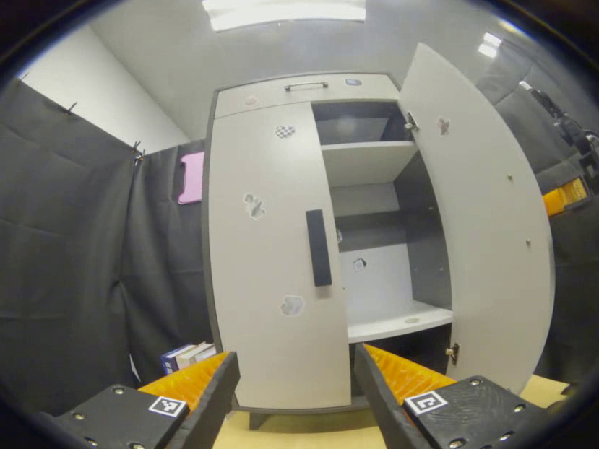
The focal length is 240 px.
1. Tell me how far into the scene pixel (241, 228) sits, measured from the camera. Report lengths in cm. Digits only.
48.7
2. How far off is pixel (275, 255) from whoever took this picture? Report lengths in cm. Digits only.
46.6
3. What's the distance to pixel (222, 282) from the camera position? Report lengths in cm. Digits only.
46.5
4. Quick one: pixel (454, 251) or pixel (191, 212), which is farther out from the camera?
pixel (191, 212)
